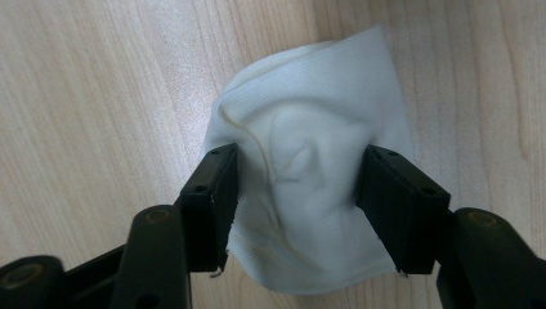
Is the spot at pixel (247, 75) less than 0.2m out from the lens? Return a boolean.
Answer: true
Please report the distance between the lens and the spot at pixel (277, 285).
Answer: about 0.112m
